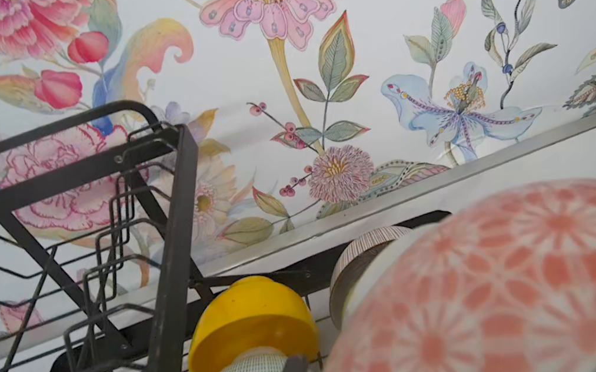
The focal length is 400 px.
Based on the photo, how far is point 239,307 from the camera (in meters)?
0.328

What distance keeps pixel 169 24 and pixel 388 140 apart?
0.292 metres

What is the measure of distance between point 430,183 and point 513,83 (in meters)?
0.165

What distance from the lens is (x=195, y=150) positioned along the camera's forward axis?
0.275 m

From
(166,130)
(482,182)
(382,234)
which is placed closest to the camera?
(166,130)

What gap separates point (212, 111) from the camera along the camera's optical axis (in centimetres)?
45.4

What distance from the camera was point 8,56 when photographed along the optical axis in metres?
0.385

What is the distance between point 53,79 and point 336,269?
0.324 metres

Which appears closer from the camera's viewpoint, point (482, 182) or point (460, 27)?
point (460, 27)

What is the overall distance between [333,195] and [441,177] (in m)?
0.150

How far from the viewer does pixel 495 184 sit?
475 millimetres

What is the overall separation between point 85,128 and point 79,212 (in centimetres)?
10.7

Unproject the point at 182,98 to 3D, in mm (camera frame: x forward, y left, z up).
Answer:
(438, 123, 91)

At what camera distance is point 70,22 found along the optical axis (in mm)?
376

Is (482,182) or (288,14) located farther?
(482,182)

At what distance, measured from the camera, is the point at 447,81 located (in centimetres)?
48.2

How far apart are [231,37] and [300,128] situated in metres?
0.131

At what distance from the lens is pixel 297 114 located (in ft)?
1.554

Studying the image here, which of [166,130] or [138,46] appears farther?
[138,46]

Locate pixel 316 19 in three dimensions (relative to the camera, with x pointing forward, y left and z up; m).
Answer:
(0.412, -0.021, 0.167)

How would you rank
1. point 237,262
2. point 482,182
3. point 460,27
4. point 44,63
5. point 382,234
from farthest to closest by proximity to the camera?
point 237,262 > point 482,182 > point 460,27 > point 44,63 > point 382,234

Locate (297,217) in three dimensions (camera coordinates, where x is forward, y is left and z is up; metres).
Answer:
(0.555, -0.001, -0.038)

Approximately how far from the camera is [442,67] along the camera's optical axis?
469 mm
